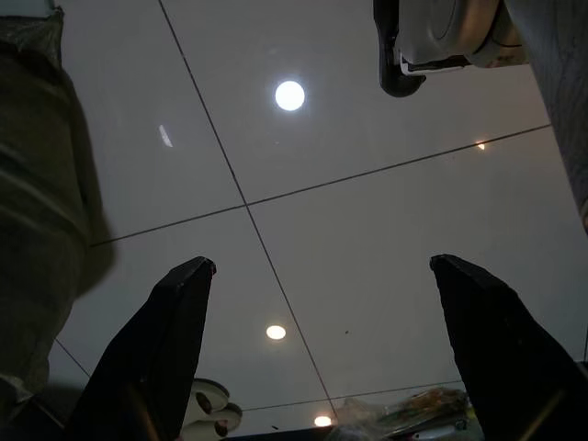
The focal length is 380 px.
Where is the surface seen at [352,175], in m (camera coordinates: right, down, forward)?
(0.098, -0.073, 0.641)

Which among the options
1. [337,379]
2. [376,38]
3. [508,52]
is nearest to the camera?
[508,52]

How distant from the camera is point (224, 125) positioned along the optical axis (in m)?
0.61

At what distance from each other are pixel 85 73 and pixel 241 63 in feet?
0.81

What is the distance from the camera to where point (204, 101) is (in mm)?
594

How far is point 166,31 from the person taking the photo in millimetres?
546

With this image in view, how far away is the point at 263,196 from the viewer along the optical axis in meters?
0.67

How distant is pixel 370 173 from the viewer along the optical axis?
0.64m

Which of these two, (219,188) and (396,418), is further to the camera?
(396,418)

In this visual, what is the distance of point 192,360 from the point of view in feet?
0.29

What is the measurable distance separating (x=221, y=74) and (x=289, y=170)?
18.7cm

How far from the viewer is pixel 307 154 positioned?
628 millimetres

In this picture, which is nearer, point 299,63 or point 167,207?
point 299,63

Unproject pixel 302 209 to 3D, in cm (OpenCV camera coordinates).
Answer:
(1.3, -1.3, 68.1)

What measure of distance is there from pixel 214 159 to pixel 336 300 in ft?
1.28

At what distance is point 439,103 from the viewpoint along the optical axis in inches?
22.42

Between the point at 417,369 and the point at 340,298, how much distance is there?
0.29 meters

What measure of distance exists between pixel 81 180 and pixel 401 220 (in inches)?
23.27

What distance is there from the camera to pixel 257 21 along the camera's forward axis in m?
0.54

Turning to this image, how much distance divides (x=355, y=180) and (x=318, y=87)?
0.553ft

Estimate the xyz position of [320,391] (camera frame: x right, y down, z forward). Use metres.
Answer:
(0.062, 0.443, 0.933)

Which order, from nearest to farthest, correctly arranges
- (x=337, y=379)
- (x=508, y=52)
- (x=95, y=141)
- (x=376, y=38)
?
(x=508, y=52) → (x=376, y=38) → (x=95, y=141) → (x=337, y=379)

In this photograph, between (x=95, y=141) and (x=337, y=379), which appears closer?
(x=95, y=141)
